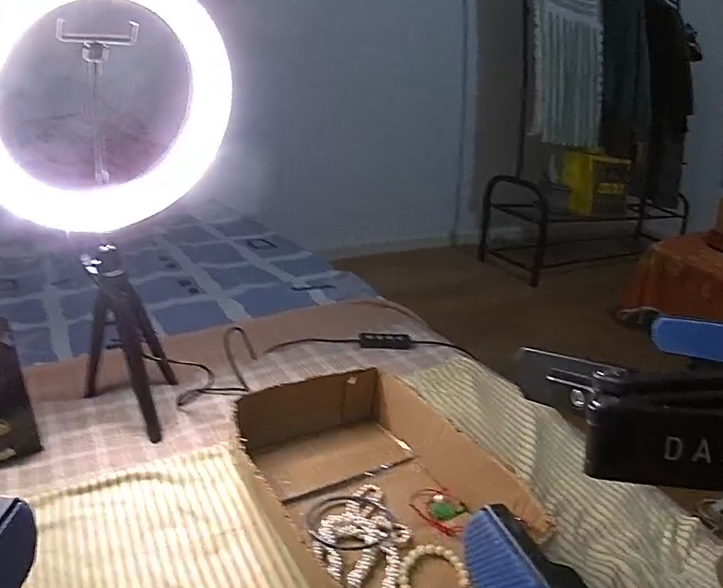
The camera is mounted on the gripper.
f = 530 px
camera-nearest of the spot at pixel (368, 278) and the spot at pixel (529, 338): the spot at pixel (529, 338)
range to the spot at pixel (401, 297): 1.8 meters
Distance (the spot at pixel (529, 338), the spot at pixel (368, 278)): 0.7 meters
distance the spot at pixel (503, 50) to the spot at pixel (472, 229): 0.9 meters
the spot at pixel (437, 543) z distance from camera: 0.4 meters
viewer distance to the spot at pixel (472, 229): 2.5 meters
viewer distance to the spot at pixel (412, 585): 0.3 meters
distance from camera to the spot at pixel (503, 50): 2.3 meters
